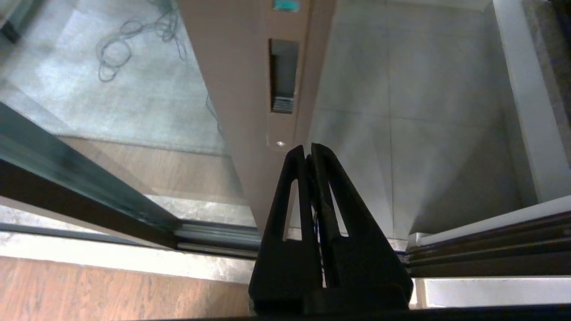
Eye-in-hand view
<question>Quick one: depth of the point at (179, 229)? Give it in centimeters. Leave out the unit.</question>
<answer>119.9</answer>
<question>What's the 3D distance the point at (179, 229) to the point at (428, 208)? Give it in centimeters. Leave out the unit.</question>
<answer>107.3</answer>
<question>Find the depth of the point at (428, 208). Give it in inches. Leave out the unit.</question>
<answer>49.8</answer>
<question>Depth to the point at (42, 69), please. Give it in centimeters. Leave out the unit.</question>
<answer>153.4</answer>
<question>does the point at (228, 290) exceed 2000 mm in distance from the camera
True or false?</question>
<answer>False</answer>
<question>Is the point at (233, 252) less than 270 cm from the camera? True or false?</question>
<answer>True</answer>
